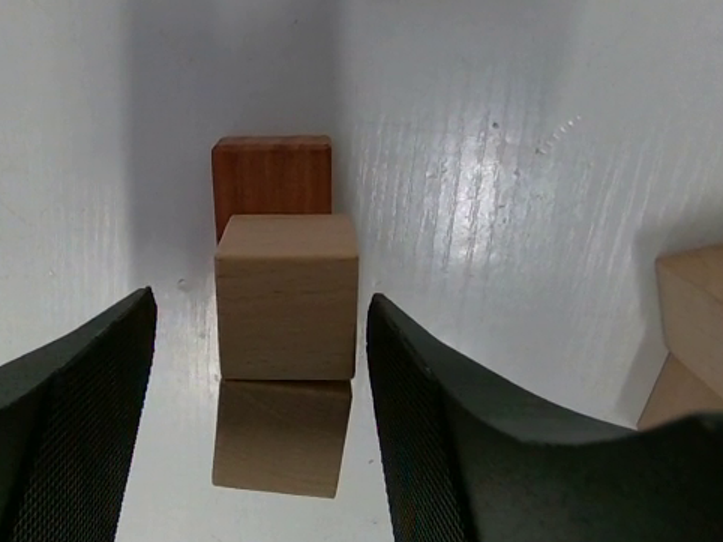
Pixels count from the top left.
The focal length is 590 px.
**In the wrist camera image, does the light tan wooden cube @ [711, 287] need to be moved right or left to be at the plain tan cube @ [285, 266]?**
left

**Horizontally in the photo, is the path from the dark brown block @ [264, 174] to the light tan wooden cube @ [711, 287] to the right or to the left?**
right

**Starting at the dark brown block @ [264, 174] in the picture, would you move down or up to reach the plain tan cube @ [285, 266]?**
down

